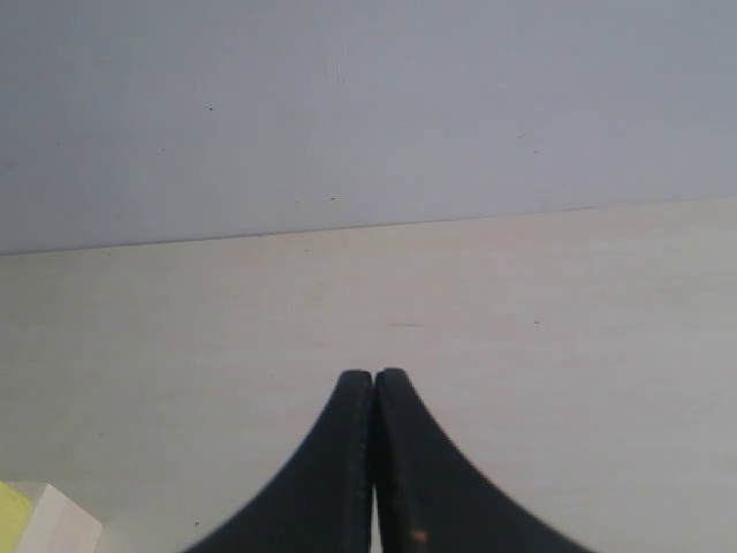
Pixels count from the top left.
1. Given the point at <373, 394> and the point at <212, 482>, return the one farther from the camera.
The point at <212, 482>
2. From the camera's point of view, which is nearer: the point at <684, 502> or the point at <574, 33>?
The point at <684, 502>
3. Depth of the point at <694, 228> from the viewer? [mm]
Approx. 567 mm
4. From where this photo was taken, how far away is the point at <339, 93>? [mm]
Approx. 525 mm
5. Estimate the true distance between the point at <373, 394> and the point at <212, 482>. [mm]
Approx. 406 mm
